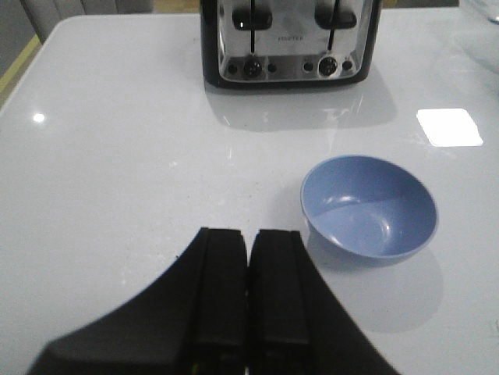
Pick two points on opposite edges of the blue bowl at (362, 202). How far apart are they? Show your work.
Physical size ≈ 13.1 cm
Edges: (307, 175), (429, 237)
Size in the image = √((429 - 307)² + (237 - 175)²) = 137 px
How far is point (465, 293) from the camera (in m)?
0.377
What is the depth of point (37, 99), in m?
0.603
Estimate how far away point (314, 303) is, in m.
0.082
